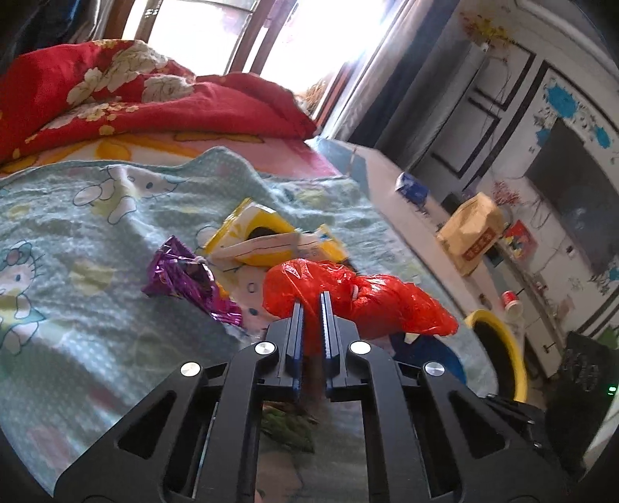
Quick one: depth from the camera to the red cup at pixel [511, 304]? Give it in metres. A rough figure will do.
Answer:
About 0.67 m
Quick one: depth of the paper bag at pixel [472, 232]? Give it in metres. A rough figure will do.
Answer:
About 0.66 m
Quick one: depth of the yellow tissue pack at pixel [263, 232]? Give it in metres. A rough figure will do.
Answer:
About 0.20 m
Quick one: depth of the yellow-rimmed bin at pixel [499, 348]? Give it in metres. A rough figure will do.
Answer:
About 0.43 m
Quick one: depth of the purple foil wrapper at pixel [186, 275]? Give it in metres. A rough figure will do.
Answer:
About 0.13 m
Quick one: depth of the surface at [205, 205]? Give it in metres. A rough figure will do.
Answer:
About 0.21 m
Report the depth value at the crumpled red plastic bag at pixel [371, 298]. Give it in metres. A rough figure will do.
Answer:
About 0.14 m
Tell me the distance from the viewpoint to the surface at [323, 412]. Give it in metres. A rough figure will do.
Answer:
About 0.13 m
